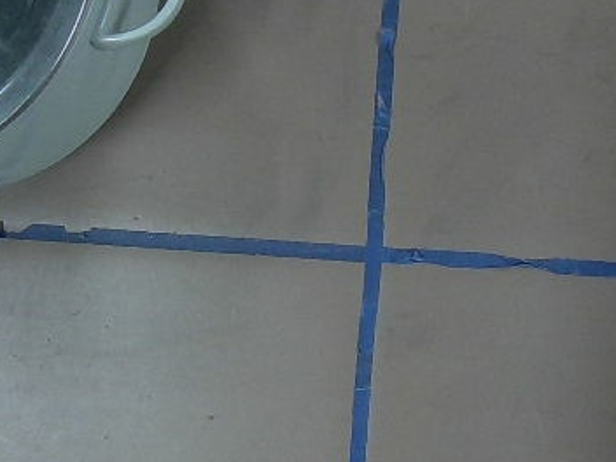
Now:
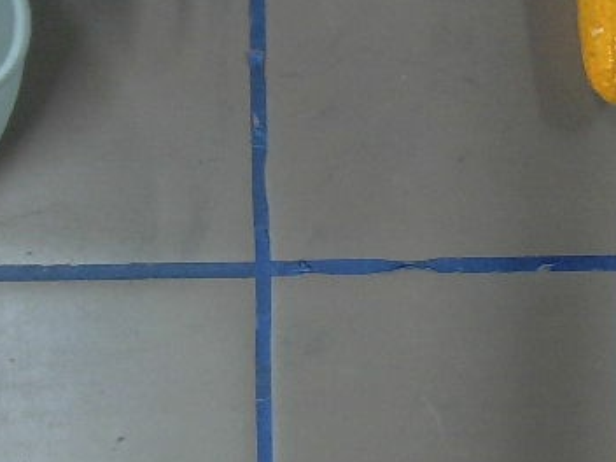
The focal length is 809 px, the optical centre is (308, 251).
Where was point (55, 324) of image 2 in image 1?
[155, 294]
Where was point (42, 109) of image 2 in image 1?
[164, 73]
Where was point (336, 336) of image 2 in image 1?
[442, 330]
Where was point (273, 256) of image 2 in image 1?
[386, 242]
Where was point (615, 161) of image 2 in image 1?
out of view
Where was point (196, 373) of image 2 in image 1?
[295, 356]
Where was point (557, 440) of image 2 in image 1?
out of view
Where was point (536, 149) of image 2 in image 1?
out of view
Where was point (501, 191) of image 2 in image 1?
out of view
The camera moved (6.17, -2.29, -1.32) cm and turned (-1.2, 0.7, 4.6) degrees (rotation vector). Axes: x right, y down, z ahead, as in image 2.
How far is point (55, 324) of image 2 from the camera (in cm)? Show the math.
In image 1: (155, 294)
Lens distortion: small
With the camera's turn undone = (155, 294) rotated by (1.2, -0.7, -4.6) degrees = (148, 290)
Parallax in x = 148 - 55 = 93 px
Pixels from centre = 148 - 308 = -160 px
Depth = (focal length * move right - pixels from centre * move ahead) / parallax = (809 * 6.17 - (-160) * (-1.32)) / 93 = (4991.53 - 211.2) / 93 = 4780.33 / 93 = 51.4 cm
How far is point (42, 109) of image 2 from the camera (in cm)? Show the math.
In image 1: (164, 73)
Lens distortion: small
With the camera's turn undone = (164, 73) rotated by (1.2, -0.7, -4.6) degrees = (138, 67)
Parallax in x = 138 - 42 = 96 px
Pixels from centre = 138 - 308 = -170 px
Depth = (focal length * move right - pixels from centre * move ahead) / parallax = (809 * 6.17 - (-170) * (-1.32)) / 96 = (4991.53 - 224.4) / 96 = 4767.13 / 96 = 49.7 cm
